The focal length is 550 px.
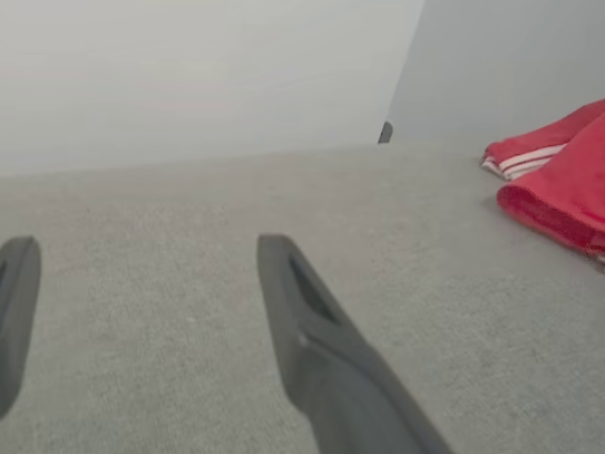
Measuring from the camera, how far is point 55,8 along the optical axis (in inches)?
19.54

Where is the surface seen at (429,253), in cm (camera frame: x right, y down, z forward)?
(7.3, 1.5, 36.5)

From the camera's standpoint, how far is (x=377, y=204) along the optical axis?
0.40 meters

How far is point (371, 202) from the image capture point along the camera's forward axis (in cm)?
40.3

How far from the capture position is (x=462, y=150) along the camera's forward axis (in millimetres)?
510

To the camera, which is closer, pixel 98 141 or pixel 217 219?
pixel 217 219

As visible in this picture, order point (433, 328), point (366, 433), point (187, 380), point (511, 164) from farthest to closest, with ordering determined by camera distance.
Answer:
1. point (511, 164)
2. point (433, 328)
3. point (187, 380)
4. point (366, 433)

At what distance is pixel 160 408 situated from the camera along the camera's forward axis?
0.748ft

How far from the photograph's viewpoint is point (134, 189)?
0.36 m

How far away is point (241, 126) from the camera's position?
70.3cm

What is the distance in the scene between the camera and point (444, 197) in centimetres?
42.9

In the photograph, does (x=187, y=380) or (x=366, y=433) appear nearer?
(x=366, y=433)

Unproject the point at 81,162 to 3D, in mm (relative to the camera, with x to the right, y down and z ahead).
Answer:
(-260, -73, 616)

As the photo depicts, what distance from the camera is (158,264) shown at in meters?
0.30

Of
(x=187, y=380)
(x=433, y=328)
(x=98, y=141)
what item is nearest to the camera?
(x=187, y=380)

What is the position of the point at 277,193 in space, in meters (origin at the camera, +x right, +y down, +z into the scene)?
(-0.018, -0.022, 0.390)

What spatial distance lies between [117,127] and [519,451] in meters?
0.51

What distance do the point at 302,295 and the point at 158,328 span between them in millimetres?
185

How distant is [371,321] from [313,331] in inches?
8.72

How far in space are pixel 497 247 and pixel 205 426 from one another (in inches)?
9.28

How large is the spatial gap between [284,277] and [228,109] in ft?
2.00

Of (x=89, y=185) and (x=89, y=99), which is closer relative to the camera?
(x=89, y=185)

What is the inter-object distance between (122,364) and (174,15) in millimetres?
441
